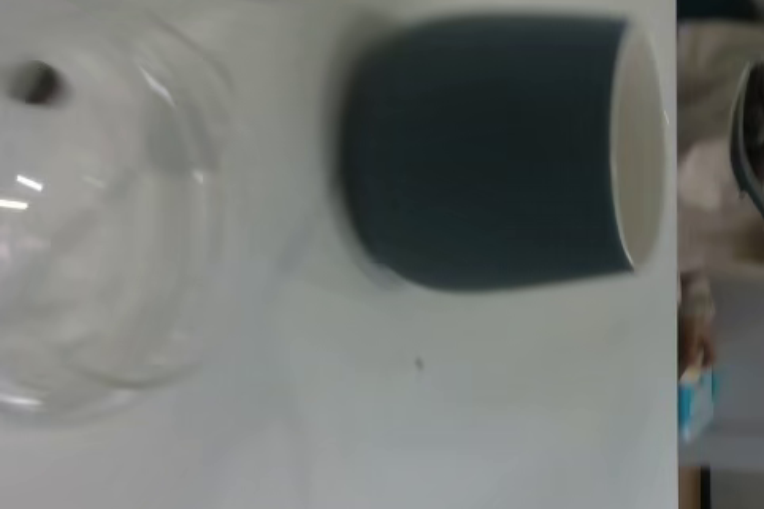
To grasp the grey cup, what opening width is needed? Just about 11.1 centimetres.
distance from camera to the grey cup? Close to 28.3 centimetres.
